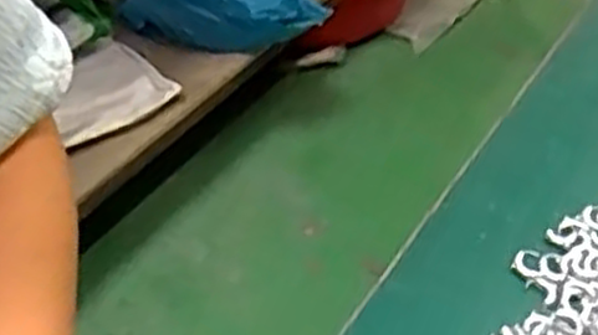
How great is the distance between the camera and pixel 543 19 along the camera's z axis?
1761mm

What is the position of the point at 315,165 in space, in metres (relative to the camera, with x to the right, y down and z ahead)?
(0.027, -0.003, 1.468)

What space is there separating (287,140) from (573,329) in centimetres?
112.0

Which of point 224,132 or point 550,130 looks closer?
point 550,130

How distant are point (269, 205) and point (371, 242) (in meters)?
0.165

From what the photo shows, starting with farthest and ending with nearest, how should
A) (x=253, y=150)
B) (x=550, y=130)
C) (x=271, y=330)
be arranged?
(x=253, y=150) → (x=271, y=330) → (x=550, y=130)

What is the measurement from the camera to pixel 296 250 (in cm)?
134.9

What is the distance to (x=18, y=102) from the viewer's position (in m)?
0.347

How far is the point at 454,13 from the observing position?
167.3 centimetres

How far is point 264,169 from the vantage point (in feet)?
4.697

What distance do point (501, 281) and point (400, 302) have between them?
1.82 inches

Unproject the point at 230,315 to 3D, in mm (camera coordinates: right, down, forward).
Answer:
(-92, 202, 1262)

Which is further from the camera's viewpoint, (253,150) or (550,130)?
(253,150)

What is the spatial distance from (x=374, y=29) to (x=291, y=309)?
2.065ft

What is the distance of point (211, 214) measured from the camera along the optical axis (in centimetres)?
136.1

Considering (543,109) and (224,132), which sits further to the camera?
(224,132)

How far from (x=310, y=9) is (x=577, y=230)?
3.042 ft

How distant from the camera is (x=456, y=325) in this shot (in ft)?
1.239

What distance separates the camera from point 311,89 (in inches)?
62.04

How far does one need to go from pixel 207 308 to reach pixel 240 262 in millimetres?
85

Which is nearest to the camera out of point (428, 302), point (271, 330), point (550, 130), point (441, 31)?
point (428, 302)

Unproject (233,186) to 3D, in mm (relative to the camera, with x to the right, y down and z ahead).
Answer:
(-100, 29, 1398)

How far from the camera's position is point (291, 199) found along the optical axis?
1.406m
